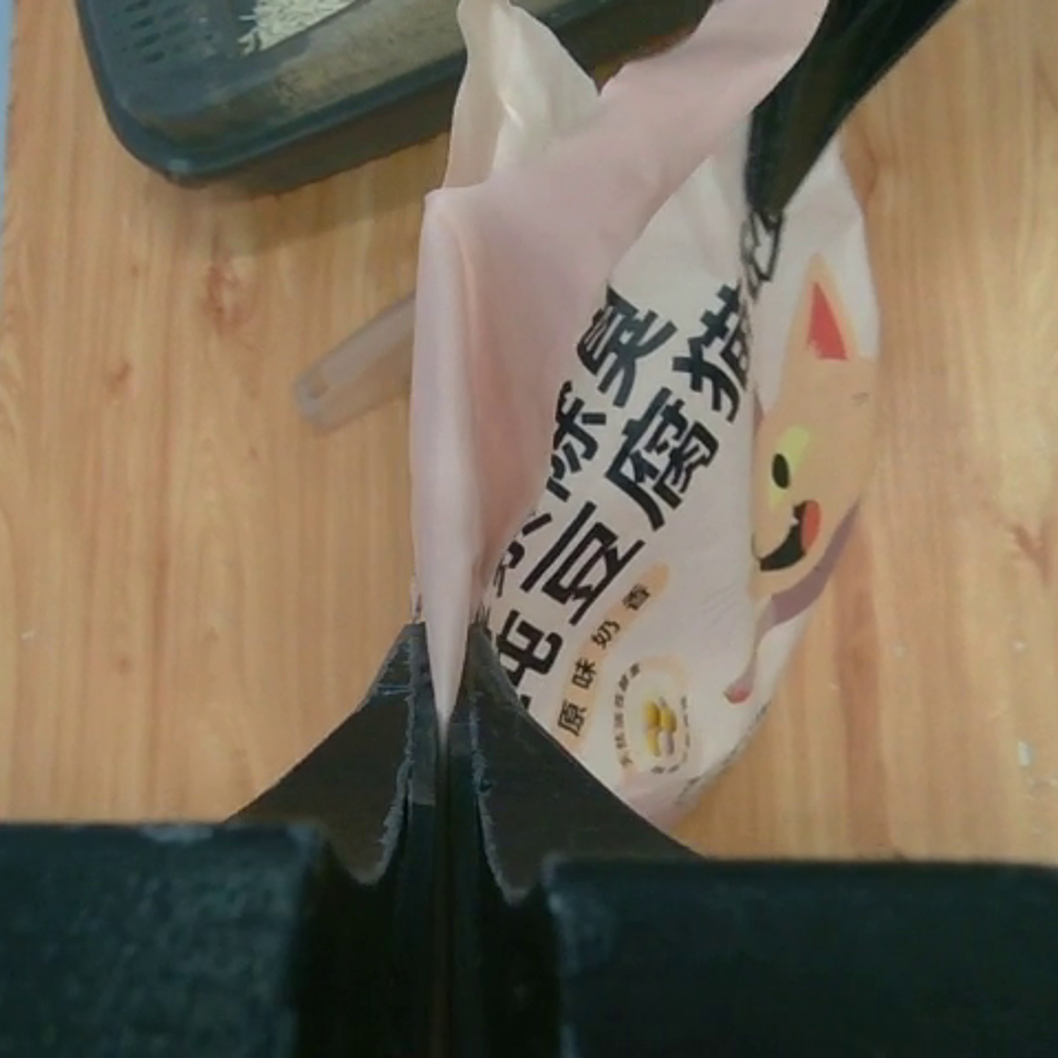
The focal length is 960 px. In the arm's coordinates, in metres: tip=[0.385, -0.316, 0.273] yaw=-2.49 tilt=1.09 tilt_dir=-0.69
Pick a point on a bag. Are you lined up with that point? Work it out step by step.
Bag: at (646, 340)
Spot straight below the gripper: (600, 665)
Offset right in the picture ~ 0.018 m
Offset up in the picture ~ 0.073 m
Picture right, in the arm's axes = (cos(yaw), sin(yaw)) = (cos(-2.49), sin(-2.49)) = (-0.795, -0.606)
Picture up, in the arm's axes = (-sin(yaw), cos(yaw)) = (0.606, -0.795)
Move = offset right * picture right + offset up * picture up = 0.018 * (-0.795, -0.606) + 0.073 * (0.606, -0.795) = (0.030, -0.069) m
Target = tip + move = (0.385, -0.316) + (0.030, -0.069) = (0.415, -0.385) m
Length of the move = sqrt(0.030**2 + (-0.069)**2) = 0.075 m
Lined up (within 0.02 m)? 0.075 >= 0.02, so no
